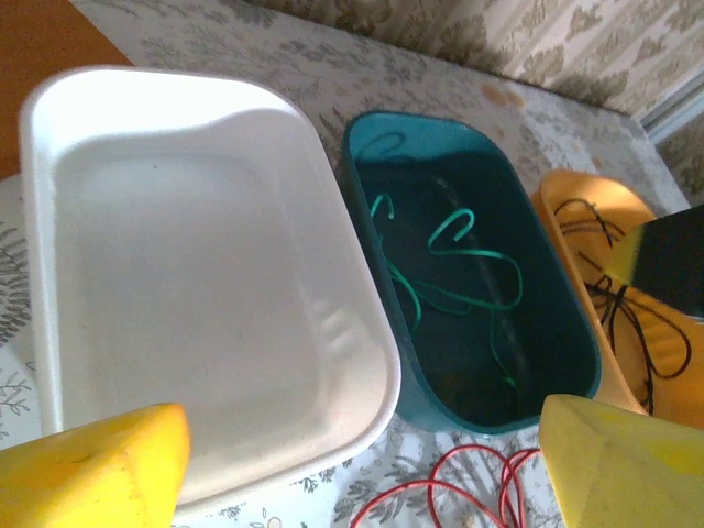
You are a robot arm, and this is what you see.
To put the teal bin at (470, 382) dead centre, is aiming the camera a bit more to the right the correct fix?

yes

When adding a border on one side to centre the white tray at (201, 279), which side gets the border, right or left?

left

